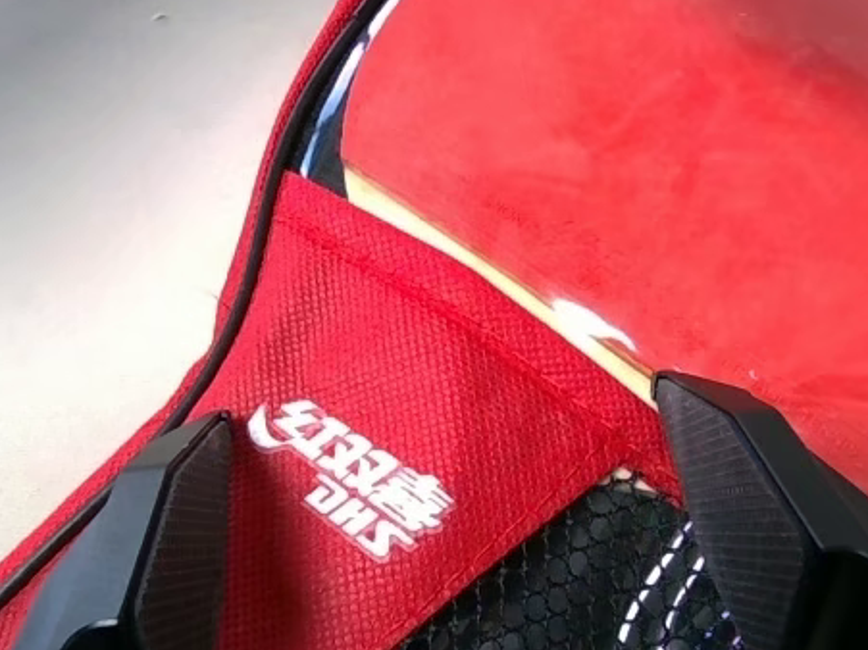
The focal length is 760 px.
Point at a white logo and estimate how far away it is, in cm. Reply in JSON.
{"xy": [378, 500], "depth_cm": 13.2}
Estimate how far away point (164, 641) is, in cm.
8.9
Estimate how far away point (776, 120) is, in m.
0.160
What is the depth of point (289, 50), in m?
0.181
